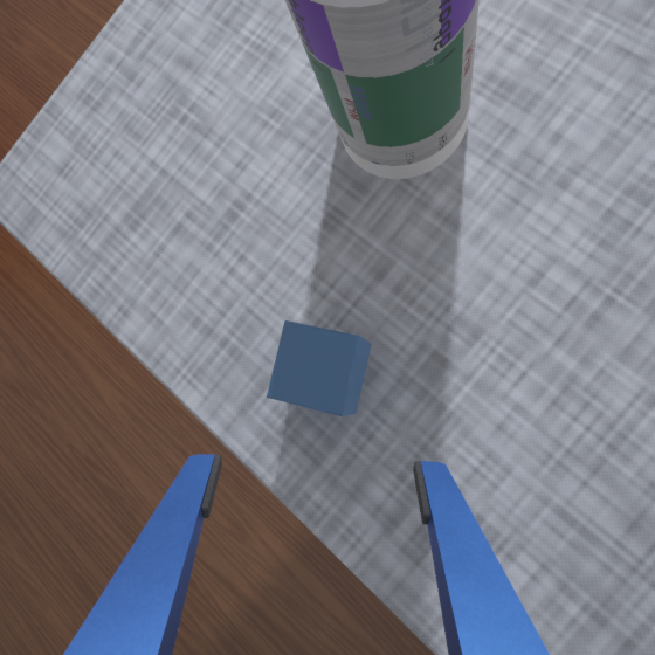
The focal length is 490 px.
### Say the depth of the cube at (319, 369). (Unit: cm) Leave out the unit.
21.0

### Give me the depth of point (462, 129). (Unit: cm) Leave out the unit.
23.5

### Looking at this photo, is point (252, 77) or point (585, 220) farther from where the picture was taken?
point (252, 77)

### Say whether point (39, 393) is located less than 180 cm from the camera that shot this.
yes

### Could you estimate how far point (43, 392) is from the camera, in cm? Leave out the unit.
99.0

